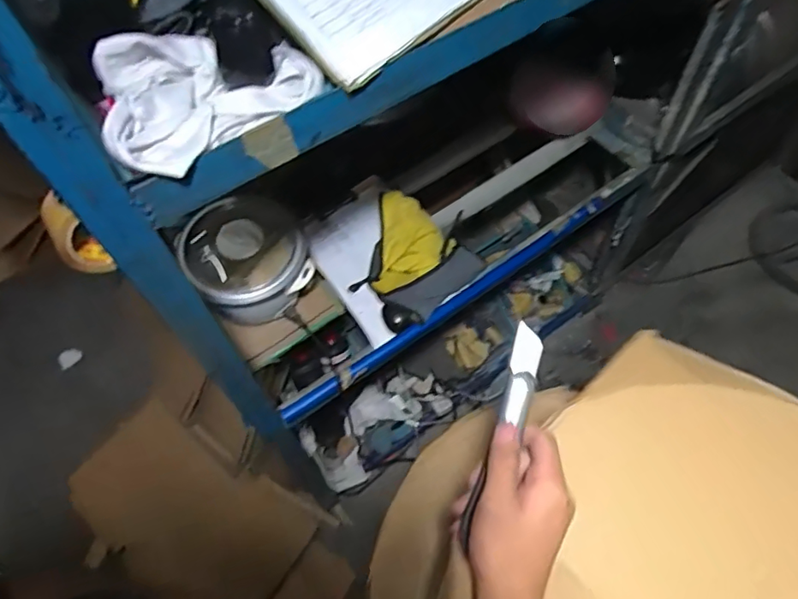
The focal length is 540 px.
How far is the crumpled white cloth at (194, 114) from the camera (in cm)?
46.2
